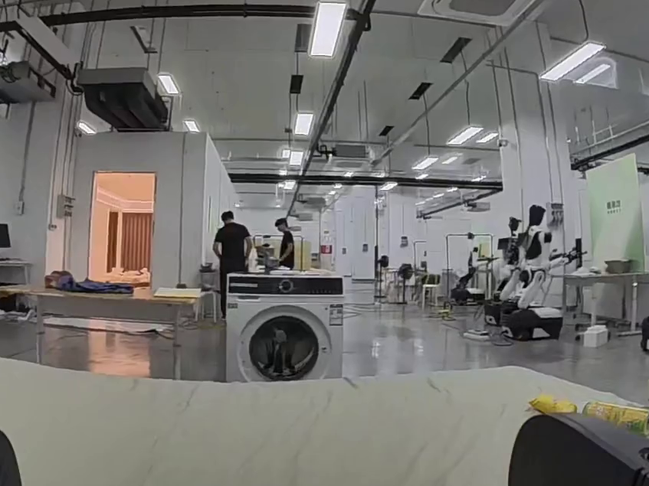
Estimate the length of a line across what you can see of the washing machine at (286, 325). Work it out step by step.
Actual span: about 58.3 cm
Opposite edges: (226, 325), (342, 325)
Span in pixels = 342 - 226 = 116 px
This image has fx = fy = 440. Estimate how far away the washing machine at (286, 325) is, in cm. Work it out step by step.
Distance from the camera = focal length * actual span / span in pixels = 440 * 58.3 / 116 = 221.1 cm
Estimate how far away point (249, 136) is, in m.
9.53
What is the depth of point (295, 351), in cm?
221.7
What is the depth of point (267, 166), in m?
9.27
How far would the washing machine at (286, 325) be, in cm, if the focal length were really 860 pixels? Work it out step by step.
Distance from the camera = focal length * actual span / span in pixels = 860 * 58.3 / 116 = 432.2 cm
